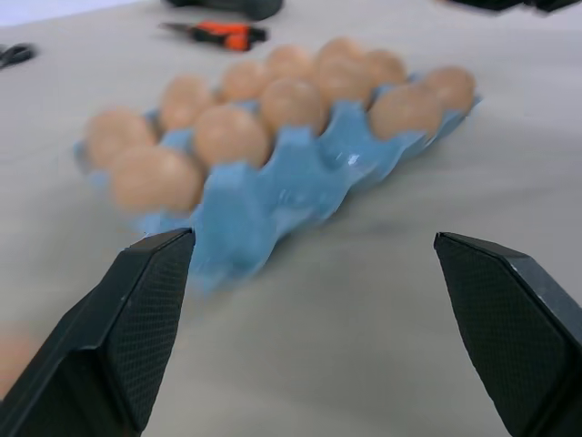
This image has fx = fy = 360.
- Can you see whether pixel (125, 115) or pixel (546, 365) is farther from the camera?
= pixel (125, 115)
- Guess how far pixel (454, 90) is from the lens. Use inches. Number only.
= 9.1
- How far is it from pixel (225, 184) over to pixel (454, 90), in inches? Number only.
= 6.5
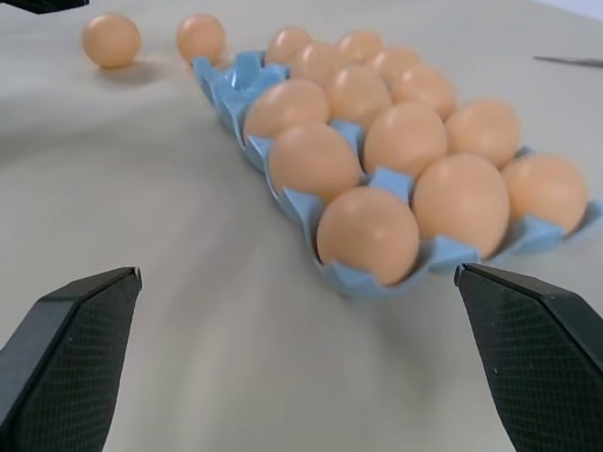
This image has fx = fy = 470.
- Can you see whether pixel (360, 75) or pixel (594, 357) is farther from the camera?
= pixel (360, 75)
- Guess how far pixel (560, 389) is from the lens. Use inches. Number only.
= 2.7
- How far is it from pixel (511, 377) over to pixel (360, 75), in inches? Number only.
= 8.4
